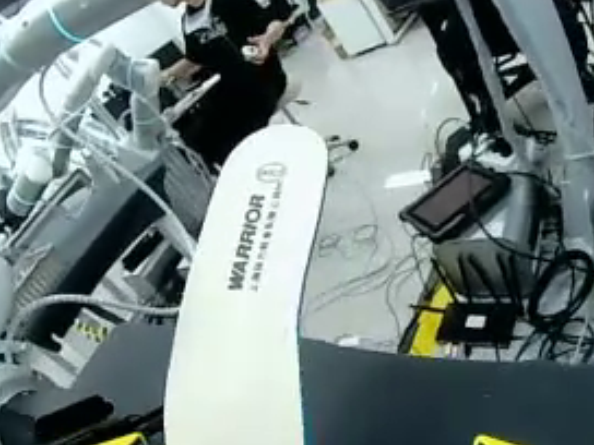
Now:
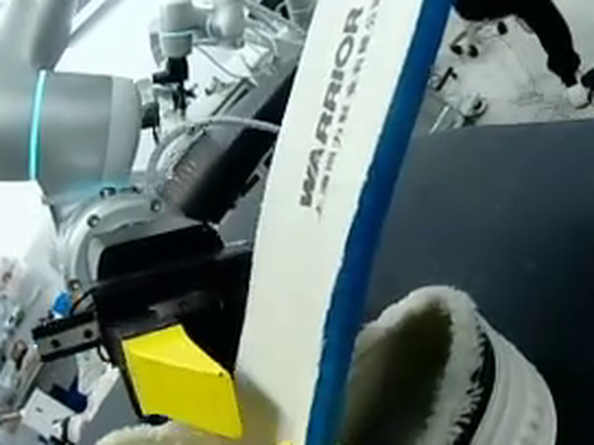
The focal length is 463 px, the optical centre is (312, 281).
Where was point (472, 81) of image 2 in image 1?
hidden
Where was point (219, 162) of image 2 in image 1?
[66, 277]
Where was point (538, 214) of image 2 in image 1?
[352, 426]
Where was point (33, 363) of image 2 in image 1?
out of view
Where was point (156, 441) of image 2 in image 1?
out of view
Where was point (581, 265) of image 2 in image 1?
out of view
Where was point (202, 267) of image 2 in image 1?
moved
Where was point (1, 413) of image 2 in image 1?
out of view
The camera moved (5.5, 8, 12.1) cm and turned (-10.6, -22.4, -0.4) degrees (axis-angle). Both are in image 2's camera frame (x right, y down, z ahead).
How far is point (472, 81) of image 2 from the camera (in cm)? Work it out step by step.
Match in image 1: hidden, so can't triangulate
Estimated depth ≈ 211.2 cm
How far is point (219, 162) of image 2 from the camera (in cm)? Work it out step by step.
Match in image 1: (66, 277)
Lens distortion: too large to triangulate
Estimated depth ≈ 121.7 cm
